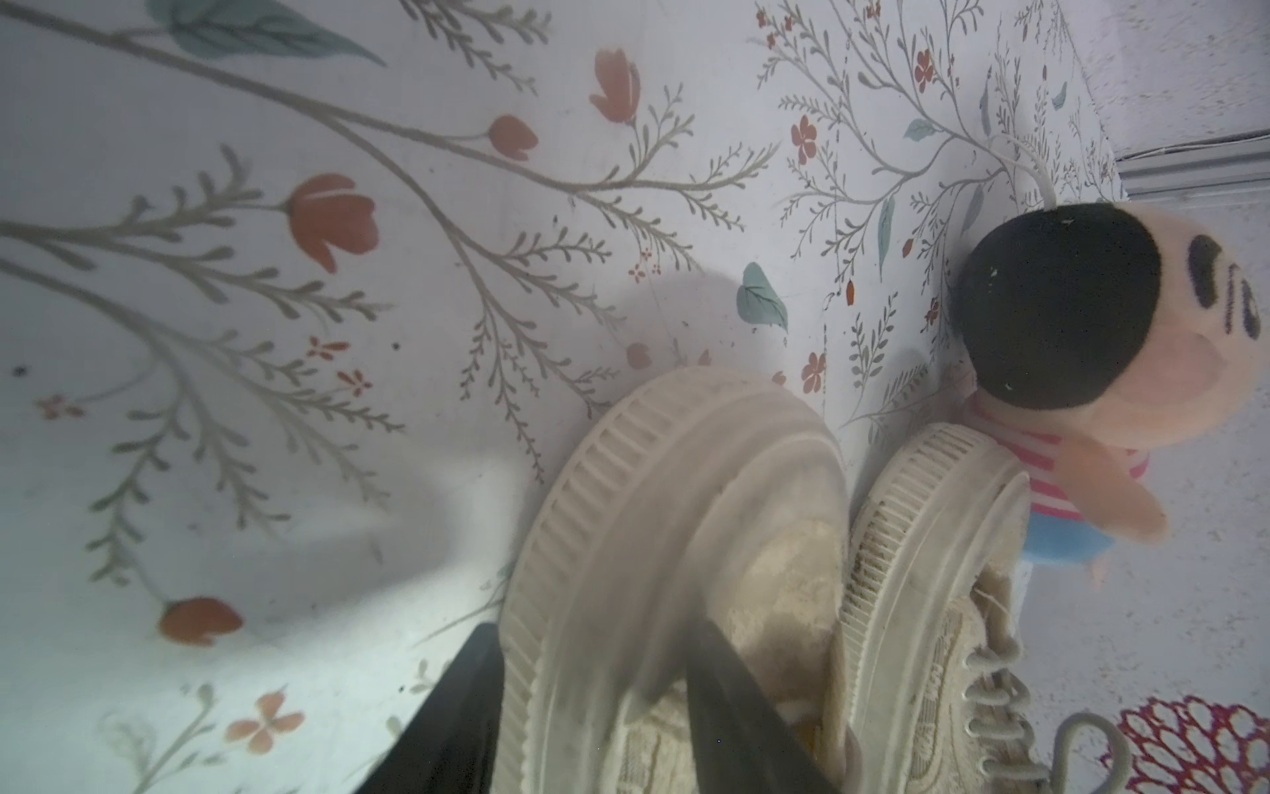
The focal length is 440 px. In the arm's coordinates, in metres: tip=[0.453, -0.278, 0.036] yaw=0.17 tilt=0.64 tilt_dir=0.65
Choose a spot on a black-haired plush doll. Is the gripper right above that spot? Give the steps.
Black-haired plush doll: pixel (1059, 309)
Where the gripper would land: (604, 643)
Error right in the picture ≈ 0.219 m
Error up in the picture ≈ 0.063 m
Picture right, in the arm's axes = (cos(yaw), sin(yaw)) = (cos(0.17), sin(0.17)) = (0.986, 0.169)
Picture up, in the arm's axes = (-sin(yaw), cos(yaw)) = (-0.169, 0.986)
Move = error right × picture right + error up × picture up = 0.219 × (0.986, 0.169) + 0.063 × (-0.169, 0.986) = (0.205, 0.099) m
Goal = tip + move = (0.453, -0.278) + (0.205, 0.099) = (0.658, -0.179) m
Length of the move = √(0.205² + 0.099²) = 0.228 m
Lined up (within 0.02 m)? 0.228 ≥ 0.02, so no
